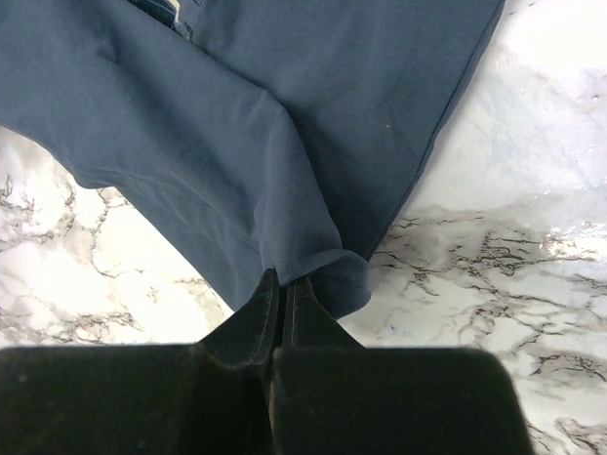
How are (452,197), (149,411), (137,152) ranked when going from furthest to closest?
(137,152)
(452,197)
(149,411)

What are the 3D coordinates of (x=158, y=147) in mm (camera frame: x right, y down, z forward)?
(-78, -43, 206)

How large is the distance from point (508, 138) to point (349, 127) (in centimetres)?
6.4

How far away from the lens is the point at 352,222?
0.185m

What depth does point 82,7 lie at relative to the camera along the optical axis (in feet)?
0.685

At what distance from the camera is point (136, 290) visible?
0.910 feet

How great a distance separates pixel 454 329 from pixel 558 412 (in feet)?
0.185

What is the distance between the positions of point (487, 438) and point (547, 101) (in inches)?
5.79

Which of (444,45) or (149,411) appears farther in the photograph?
(444,45)

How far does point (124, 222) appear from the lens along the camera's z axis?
0.857 feet

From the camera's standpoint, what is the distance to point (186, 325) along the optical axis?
26.4 centimetres

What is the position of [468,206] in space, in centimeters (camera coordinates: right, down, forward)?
(7.0, -0.9, 16.1)

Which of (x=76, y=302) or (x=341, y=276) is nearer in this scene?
(x=341, y=276)

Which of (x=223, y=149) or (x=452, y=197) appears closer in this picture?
(x=452, y=197)

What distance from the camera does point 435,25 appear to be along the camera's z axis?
145 millimetres

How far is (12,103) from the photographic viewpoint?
254mm

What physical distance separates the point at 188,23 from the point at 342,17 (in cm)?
8.1

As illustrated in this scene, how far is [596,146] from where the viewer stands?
0.447 ft

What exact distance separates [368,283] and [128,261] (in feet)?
0.577

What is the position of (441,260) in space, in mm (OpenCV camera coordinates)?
(62, 15, 173)

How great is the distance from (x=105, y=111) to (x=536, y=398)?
10.44 inches

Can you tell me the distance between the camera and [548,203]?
0.148m

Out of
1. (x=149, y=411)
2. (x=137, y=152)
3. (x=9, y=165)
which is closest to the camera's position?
(x=149, y=411)
